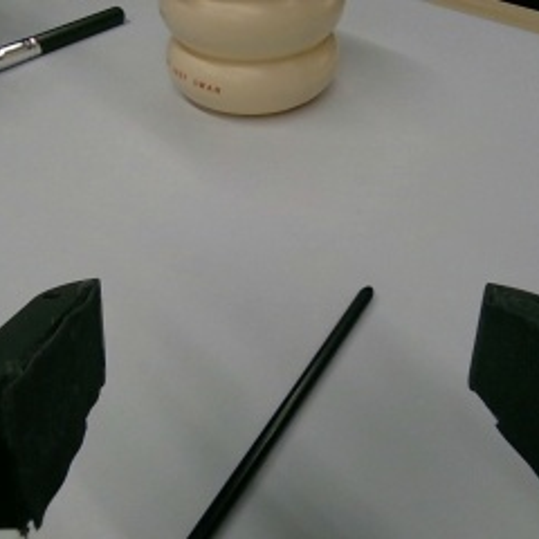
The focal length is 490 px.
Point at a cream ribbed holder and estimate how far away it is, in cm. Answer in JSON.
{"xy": [252, 48], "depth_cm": 24.6}
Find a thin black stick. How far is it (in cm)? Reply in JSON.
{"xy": [245, 470], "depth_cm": 15.3}
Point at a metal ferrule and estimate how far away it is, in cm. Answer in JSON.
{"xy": [21, 50], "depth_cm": 34.2}
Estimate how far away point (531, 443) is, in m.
0.082
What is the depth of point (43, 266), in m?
0.215
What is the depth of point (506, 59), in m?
0.319
